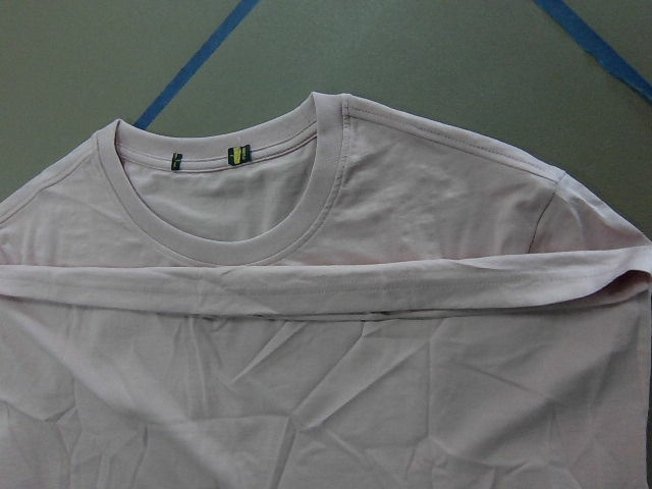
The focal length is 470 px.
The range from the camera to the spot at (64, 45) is 14.3 inches.
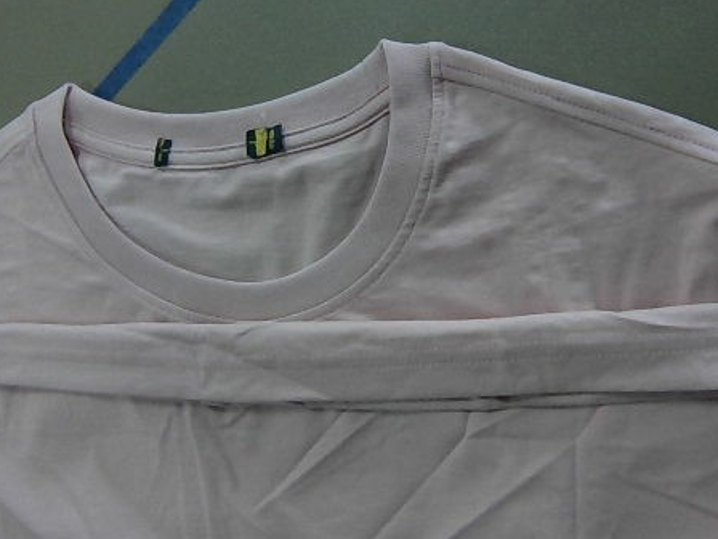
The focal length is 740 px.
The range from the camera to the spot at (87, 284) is 13.6 inches.
